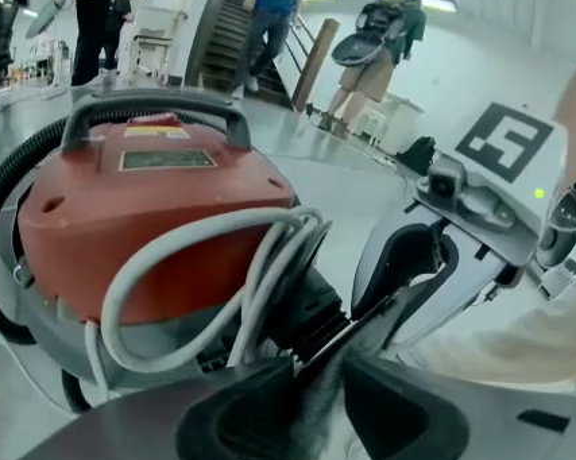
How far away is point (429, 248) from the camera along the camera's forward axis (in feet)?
0.493

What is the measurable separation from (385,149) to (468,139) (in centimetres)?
303.2

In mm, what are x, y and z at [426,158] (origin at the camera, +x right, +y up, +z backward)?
(1768, 996, -2275)

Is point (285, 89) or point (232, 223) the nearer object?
point (232, 223)

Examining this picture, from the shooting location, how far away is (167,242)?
7.2cm

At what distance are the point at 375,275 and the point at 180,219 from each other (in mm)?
132

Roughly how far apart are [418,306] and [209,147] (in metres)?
0.195

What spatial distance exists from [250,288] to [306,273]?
0.147ft

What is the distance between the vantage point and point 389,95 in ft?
7.791

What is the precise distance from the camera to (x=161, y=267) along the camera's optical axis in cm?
8.6

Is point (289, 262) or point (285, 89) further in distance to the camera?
point (285, 89)

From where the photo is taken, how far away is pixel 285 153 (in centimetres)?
75.1

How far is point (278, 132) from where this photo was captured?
1007 millimetres

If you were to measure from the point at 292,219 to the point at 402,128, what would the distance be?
304.5 cm

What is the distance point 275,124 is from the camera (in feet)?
3.867

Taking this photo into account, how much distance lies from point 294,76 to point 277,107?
0.876 meters

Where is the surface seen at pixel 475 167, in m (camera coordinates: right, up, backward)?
(0.123, 0.047, -0.103)

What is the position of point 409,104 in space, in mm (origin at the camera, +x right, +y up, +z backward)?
(1489, 1676, -2191)

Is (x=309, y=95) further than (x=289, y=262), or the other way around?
(x=309, y=95)

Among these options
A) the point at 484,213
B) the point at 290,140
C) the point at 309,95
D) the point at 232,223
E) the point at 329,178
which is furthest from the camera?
the point at 309,95

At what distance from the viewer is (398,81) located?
250.3cm

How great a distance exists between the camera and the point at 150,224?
7.8cm

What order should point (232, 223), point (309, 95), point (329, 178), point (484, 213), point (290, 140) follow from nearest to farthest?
point (232, 223), point (484, 213), point (329, 178), point (290, 140), point (309, 95)
